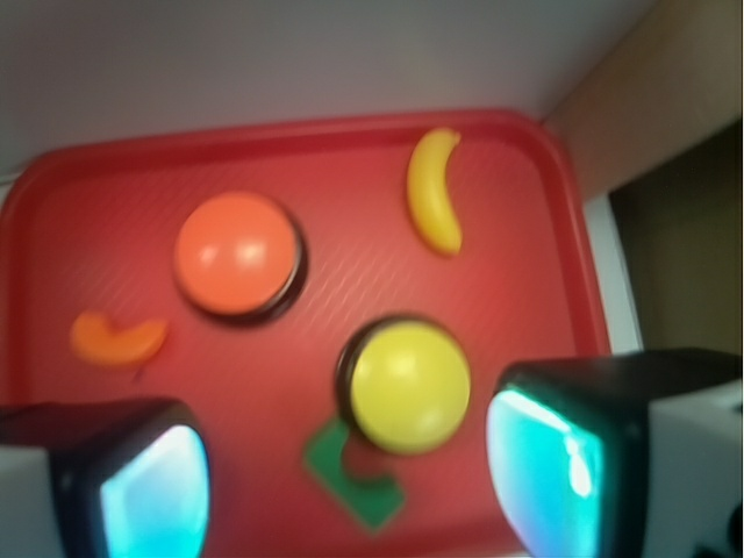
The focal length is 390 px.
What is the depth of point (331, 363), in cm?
25.7
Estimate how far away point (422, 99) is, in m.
0.267
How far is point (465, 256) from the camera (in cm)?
27.8
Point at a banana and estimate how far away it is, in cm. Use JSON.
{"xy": [433, 192], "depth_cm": 25.8}
